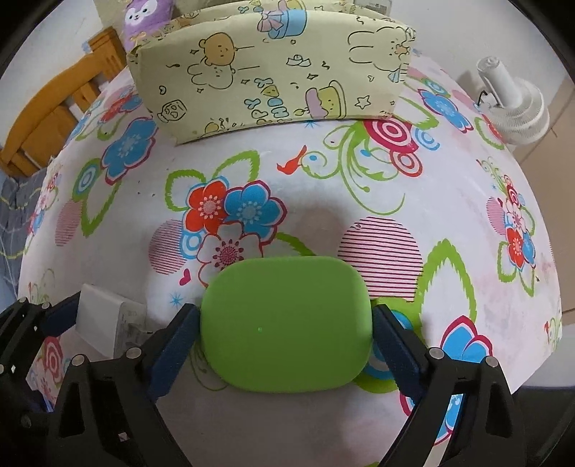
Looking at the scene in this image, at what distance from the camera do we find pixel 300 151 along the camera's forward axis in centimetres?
15.3

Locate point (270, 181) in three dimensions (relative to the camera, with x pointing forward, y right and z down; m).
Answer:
(0.145, -0.011, -0.043)

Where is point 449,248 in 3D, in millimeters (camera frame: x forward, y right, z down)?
(125, 115, 2)

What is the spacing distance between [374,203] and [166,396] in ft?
0.604

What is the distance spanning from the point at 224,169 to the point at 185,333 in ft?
0.375

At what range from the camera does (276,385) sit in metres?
0.095

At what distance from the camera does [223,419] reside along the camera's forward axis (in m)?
0.095

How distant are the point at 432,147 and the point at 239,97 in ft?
0.561

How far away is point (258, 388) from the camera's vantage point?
0.096 metres

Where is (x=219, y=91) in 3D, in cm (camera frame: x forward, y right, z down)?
(11.9, -4.5, -10.5)

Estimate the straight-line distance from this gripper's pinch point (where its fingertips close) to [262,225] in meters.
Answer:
0.052

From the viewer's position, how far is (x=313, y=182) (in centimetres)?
14.4

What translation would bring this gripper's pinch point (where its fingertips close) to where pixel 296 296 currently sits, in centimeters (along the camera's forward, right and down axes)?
(-2.1, 0.4, -1.1)

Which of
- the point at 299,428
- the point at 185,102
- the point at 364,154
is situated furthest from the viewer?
the point at 364,154

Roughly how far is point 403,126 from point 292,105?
10.8 cm

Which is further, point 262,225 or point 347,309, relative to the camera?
point 262,225

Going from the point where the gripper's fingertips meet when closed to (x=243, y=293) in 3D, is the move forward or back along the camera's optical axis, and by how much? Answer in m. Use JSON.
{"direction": "back", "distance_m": 0.019}

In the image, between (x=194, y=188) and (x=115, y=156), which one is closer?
(x=194, y=188)

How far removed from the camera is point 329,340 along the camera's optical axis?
0.327ft

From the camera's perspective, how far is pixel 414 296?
11.6cm

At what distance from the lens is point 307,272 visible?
11.3 centimetres

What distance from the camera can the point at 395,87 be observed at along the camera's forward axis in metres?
0.125

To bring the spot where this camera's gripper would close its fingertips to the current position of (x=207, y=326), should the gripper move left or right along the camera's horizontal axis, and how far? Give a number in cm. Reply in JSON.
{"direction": "left", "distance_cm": 4.1}

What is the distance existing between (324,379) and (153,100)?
0.202m

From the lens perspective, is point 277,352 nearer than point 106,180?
Yes

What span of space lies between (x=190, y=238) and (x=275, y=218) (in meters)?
0.056

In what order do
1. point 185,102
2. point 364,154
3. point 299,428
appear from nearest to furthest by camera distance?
point 299,428, point 185,102, point 364,154
